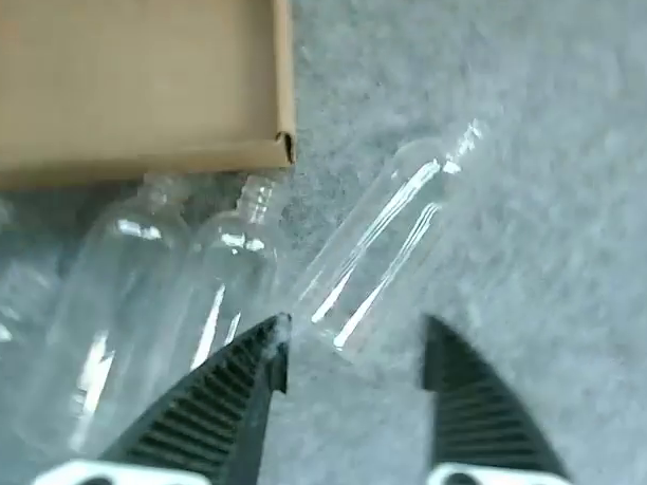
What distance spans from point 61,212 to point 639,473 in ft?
0.903

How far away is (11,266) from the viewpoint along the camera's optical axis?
0.213 m

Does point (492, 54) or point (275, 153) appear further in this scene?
point (492, 54)

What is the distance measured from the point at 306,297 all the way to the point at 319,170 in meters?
0.058

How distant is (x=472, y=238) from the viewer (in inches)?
8.39

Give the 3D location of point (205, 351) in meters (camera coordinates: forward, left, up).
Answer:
(0.208, 0.051, -0.047)

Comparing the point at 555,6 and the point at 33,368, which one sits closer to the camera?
the point at 33,368

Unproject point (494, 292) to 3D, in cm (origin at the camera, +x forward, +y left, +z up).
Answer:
(21.0, -7.6, -2.2)

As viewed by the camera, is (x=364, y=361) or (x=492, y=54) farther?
(x=492, y=54)

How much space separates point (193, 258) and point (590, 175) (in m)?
0.185

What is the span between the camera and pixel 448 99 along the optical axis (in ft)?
0.733

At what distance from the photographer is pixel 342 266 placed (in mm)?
212

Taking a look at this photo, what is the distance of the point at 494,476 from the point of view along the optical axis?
0.246ft

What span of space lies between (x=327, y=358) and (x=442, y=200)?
8.8 centimetres

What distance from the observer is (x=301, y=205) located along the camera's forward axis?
21.6 centimetres

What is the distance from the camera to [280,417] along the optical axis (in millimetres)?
204

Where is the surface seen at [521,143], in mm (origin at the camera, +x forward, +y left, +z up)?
(220, -92, 46)

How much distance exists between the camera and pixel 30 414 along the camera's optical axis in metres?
0.204

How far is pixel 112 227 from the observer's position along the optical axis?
0.706 ft

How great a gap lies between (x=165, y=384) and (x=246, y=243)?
0.069 metres

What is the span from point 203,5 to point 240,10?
0.058 ft
